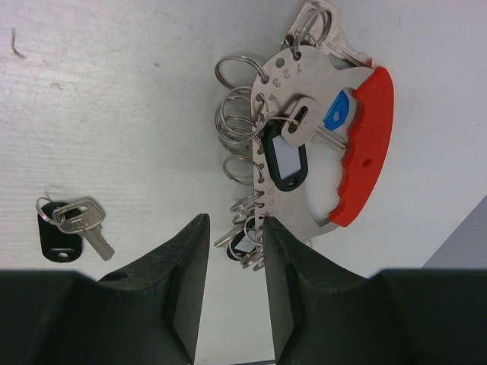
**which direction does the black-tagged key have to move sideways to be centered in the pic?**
Right.

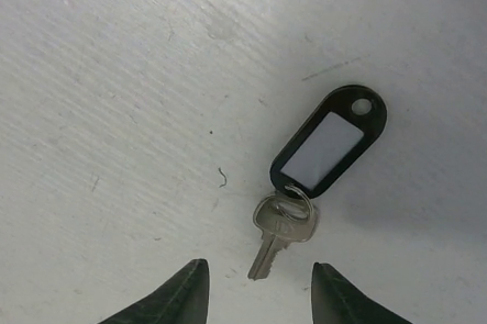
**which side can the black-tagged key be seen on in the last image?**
Right.

